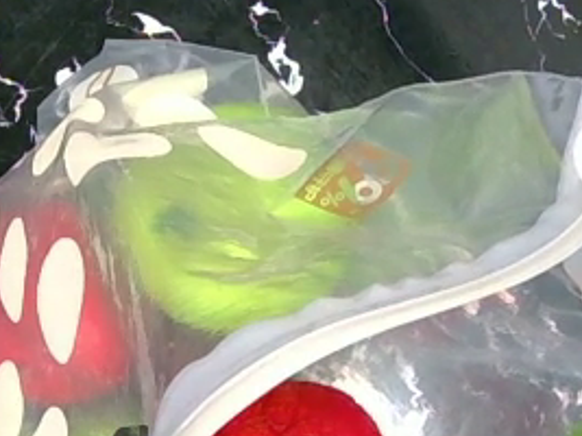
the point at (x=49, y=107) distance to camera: 34 cm
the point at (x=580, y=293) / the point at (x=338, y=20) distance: 16 cm
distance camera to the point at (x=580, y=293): 39 cm
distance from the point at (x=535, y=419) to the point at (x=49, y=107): 25 cm
